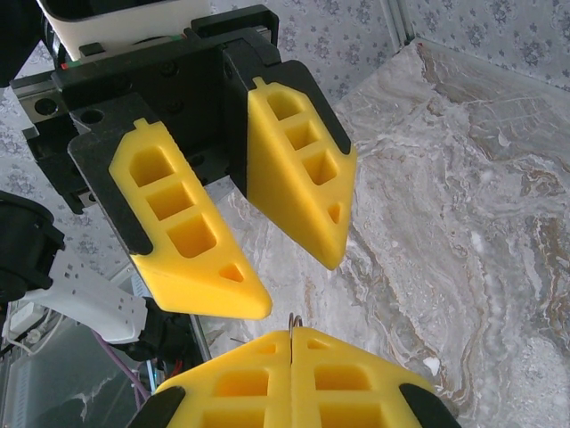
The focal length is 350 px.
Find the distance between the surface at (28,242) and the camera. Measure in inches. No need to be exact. 14 in
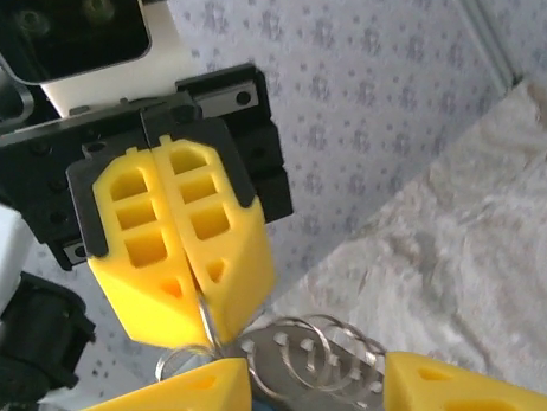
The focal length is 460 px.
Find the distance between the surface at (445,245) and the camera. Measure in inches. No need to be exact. 27 in
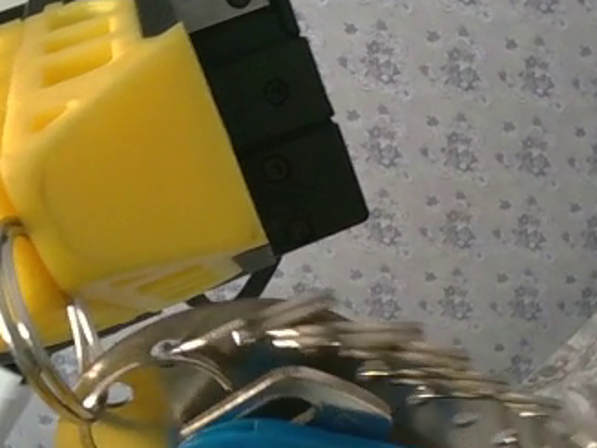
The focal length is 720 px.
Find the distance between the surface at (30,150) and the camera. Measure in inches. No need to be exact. 3 in
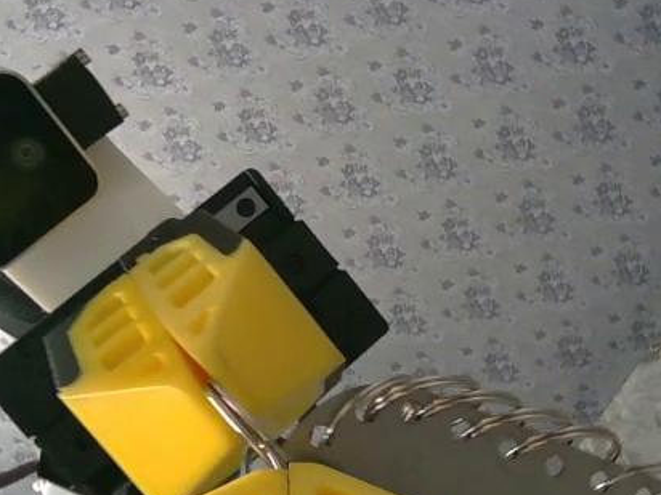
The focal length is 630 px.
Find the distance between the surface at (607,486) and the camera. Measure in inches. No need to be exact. 5 in
